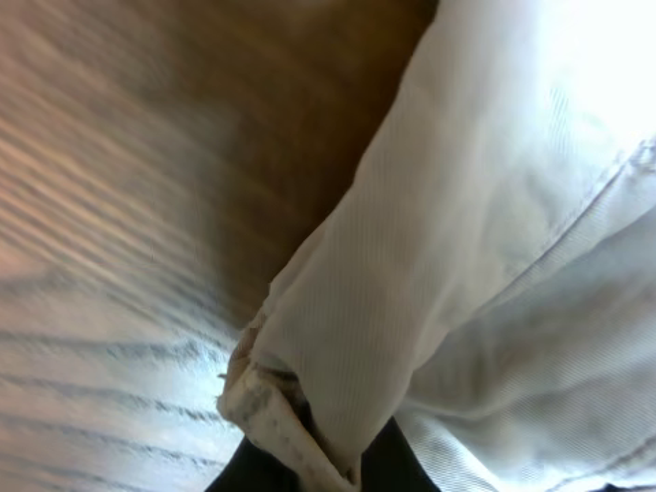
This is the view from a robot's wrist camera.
The z-distance from the camera to the point at (171, 52) is 8.2 cm.
The distance separating the point at (92, 289) and the point at (275, 386) is roughly 4.9 cm.
In this image, the depth of the point at (164, 183) is roughly 9.0 cm.
The depth of the point at (372, 146) is 8.1 cm.
The point at (275, 386) lies at roughly 8.0 cm from the camera.
Looking through the camera, the point at (92, 289) is about 9.7 cm away.
